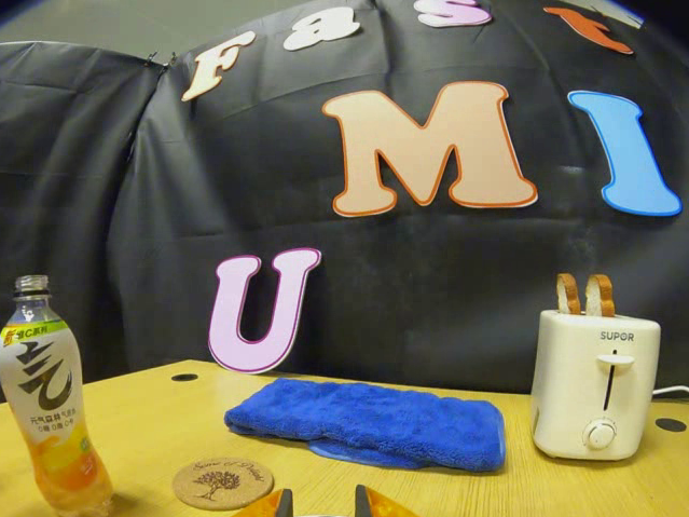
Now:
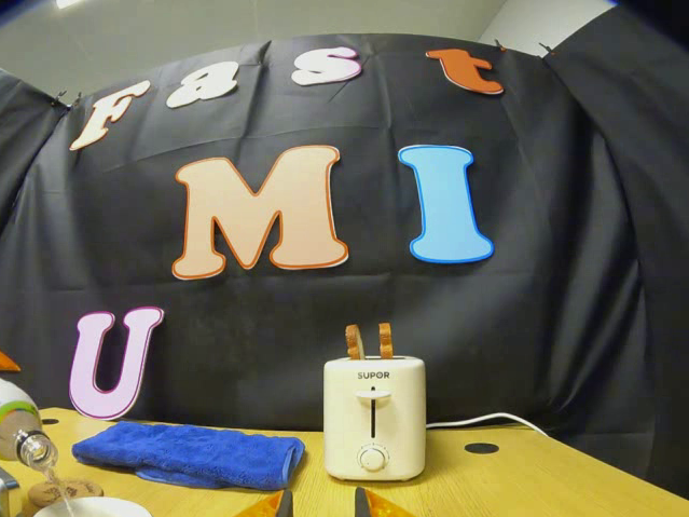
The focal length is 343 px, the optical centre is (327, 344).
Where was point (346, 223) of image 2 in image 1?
[530, 163]
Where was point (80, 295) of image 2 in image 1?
[218, 239]
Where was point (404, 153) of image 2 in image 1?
[574, 97]
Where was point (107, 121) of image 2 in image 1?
[218, 70]
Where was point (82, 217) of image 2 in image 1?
[211, 161]
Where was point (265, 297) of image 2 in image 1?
[443, 238]
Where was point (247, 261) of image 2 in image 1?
[422, 197]
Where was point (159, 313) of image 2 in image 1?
[315, 255]
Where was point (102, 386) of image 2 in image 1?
[249, 336]
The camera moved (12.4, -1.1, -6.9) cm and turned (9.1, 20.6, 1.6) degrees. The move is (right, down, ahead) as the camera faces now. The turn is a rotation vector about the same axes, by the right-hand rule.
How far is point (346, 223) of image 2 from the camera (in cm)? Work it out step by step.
Same point in image 1: (530, 163)
Lens distortion: too large to triangulate
Estimated depth ≈ 67.8 cm
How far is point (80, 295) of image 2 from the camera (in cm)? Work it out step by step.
Same point in image 1: (218, 239)
Lens distortion: too large to triangulate
Estimated depth ≈ 80.0 cm
